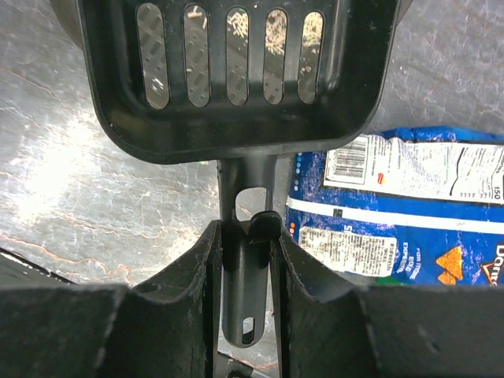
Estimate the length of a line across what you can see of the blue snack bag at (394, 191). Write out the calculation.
True span ≈ 15.6 cm
Opposite edges: (394, 130), (394, 278)
Span in the image = 278 - 130 = 148 px
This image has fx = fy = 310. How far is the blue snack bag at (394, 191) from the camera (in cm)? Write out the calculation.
Distance from the camera = focal length * true span / span in the image = 310 * 15.6 / 148 = 32.7 cm
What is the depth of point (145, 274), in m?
0.344
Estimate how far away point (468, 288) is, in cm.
3.4
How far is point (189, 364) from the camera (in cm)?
6.9
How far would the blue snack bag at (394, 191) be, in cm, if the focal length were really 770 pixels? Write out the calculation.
Distance from the camera = focal length * true span / span in the image = 770 * 15.6 / 148 = 81.2 cm
